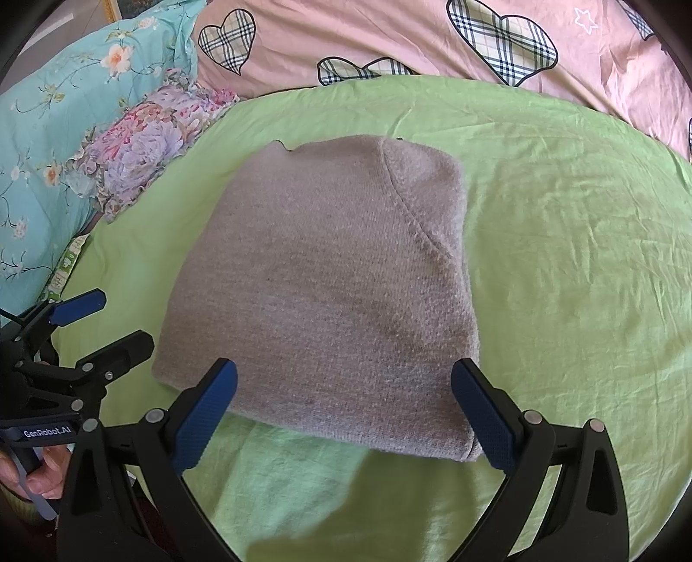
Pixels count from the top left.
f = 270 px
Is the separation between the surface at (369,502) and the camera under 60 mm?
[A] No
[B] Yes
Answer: A
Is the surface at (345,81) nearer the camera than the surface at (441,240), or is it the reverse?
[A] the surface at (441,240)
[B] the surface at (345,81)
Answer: A
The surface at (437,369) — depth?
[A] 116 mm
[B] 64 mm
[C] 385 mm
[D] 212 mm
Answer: A
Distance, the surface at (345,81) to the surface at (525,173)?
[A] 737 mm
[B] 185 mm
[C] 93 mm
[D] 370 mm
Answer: D
